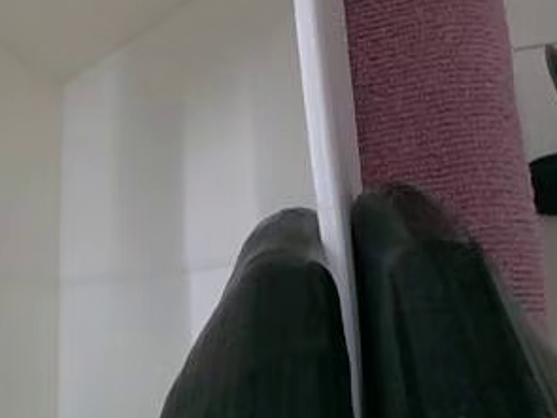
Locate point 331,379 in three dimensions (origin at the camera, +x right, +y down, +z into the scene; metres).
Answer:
(0.004, 0.014, 0.066)

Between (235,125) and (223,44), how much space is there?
18 millimetres

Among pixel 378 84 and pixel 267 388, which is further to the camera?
pixel 378 84

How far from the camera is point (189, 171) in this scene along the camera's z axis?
154 mm

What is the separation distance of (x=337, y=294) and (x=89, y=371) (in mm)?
88

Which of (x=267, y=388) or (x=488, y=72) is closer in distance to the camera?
(x=267, y=388)

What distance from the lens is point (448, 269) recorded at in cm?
7.0

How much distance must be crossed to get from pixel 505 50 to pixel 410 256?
0.262 ft

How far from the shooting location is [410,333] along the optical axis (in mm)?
67

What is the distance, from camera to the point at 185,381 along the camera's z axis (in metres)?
0.069

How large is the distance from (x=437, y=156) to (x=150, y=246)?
2.32 inches

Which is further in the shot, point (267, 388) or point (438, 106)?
point (438, 106)

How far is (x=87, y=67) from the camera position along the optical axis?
170 mm

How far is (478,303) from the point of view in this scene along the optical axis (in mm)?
68

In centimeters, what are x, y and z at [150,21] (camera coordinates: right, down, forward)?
(-2.8, -4.0, 16.4)

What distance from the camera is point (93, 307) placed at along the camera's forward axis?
0.153 metres

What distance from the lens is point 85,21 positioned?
0.520 feet

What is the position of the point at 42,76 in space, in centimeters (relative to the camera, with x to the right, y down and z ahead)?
(-5.1, -2.9, 16.6)

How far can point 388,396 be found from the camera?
0.068 metres

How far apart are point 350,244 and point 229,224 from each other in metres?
0.064
